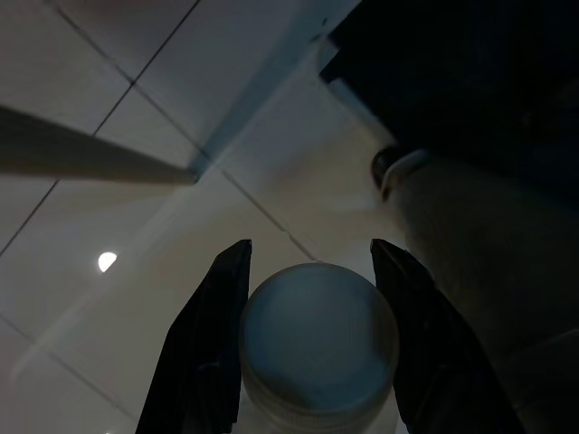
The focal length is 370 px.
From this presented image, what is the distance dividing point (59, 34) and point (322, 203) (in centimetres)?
46.4

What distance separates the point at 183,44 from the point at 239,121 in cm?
13.5

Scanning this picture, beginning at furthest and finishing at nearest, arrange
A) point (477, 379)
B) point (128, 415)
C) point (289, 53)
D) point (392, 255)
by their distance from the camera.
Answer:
point (128, 415)
point (289, 53)
point (392, 255)
point (477, 379)

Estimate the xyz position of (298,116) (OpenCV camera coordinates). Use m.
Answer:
(0.009, -0.150, 0.553)

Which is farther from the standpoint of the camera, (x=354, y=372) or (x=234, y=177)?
(x=234, y=177)

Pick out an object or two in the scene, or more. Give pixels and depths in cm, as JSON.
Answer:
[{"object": "pale tiled floor", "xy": [137, 108], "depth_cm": 56.5}]

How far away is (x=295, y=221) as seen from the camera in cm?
60.3

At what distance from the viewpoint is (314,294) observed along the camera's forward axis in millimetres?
89

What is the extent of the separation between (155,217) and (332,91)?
1.147ft

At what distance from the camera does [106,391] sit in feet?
2.44

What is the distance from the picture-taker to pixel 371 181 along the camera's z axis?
0.57 metres

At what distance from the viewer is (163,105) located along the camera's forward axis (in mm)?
562

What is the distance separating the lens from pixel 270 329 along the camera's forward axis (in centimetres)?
8.3

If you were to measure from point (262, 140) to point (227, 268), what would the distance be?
1.631 ft

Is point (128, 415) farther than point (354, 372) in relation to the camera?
Yes

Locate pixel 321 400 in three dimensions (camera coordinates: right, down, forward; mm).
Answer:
(6, 36, 72)

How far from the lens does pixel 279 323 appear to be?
84 millimetres

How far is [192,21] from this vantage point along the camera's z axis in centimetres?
52.9
